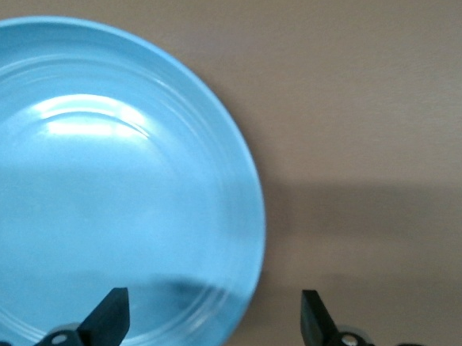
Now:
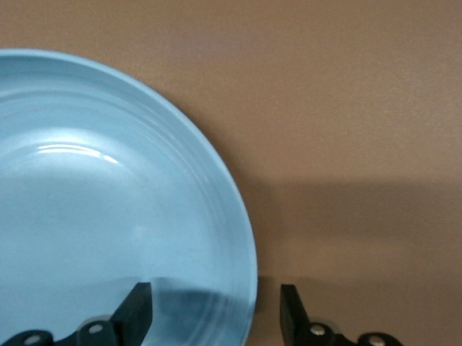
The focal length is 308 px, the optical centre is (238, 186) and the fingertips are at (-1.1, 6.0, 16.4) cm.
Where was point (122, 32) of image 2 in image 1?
[145, 7]
